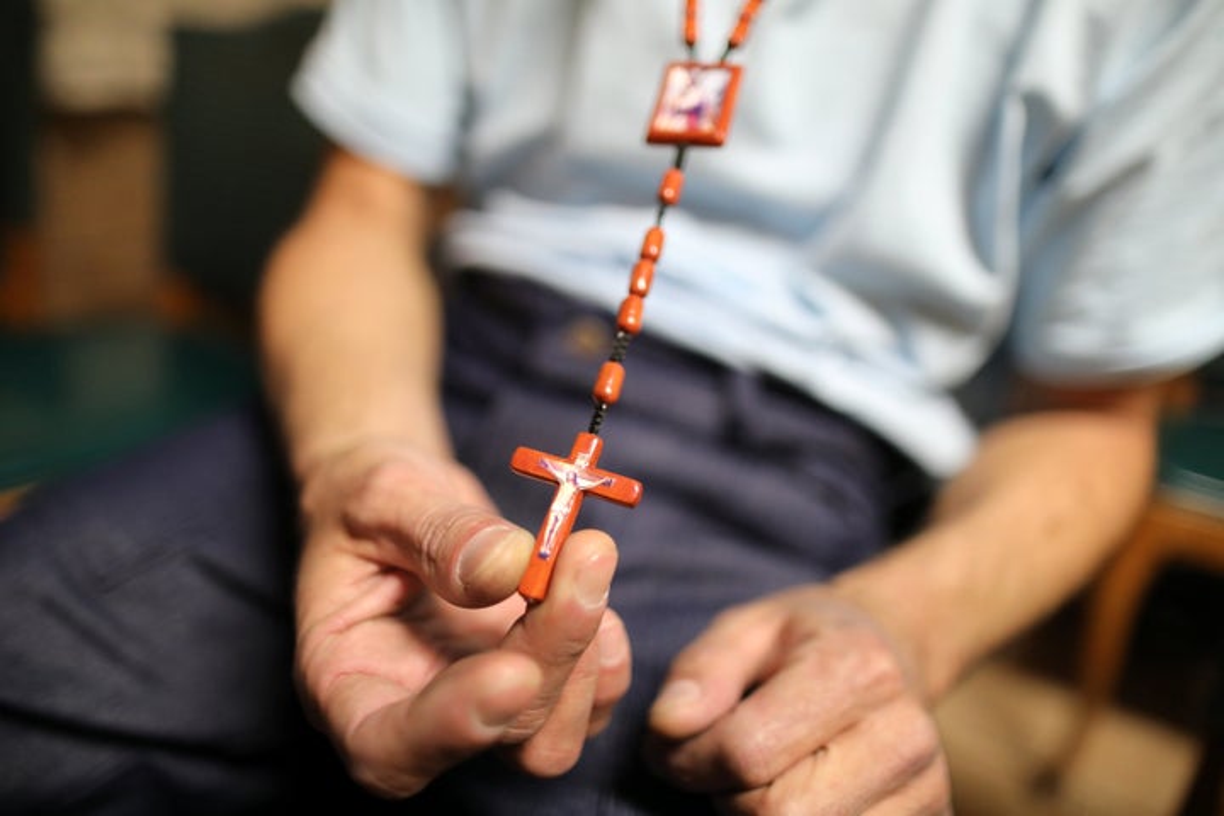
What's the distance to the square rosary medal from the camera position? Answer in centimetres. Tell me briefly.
Measured from the camera, the square rosary medal is 36 centimeters away.

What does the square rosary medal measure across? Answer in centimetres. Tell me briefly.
In reality, the square rosary medal is 3 centimeters wide.

